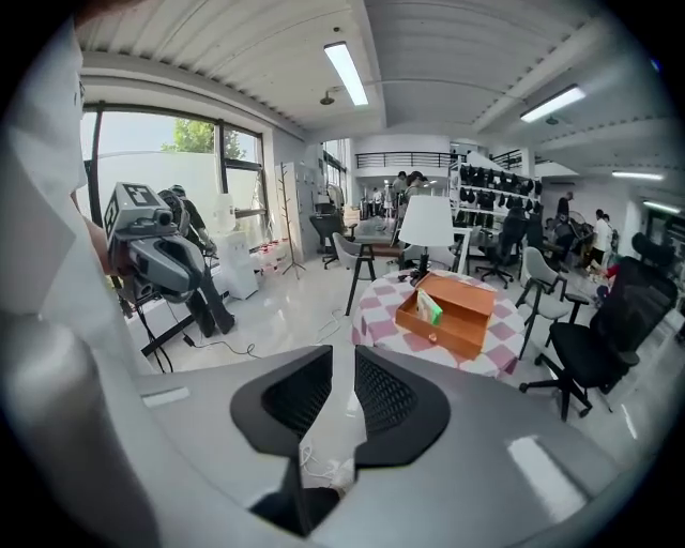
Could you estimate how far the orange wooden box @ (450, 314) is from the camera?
The orange wooden box @ (450, 314) sits about 43.8 centimetres away.
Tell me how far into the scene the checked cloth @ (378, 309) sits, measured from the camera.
Depth: 52.8 centimetres.
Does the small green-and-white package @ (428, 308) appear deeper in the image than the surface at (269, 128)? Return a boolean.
false
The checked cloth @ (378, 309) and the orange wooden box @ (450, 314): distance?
~23.1 centimetres
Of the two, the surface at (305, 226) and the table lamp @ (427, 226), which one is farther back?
The surface at (305, 226) is the farther one.
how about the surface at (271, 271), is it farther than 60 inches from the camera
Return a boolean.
true
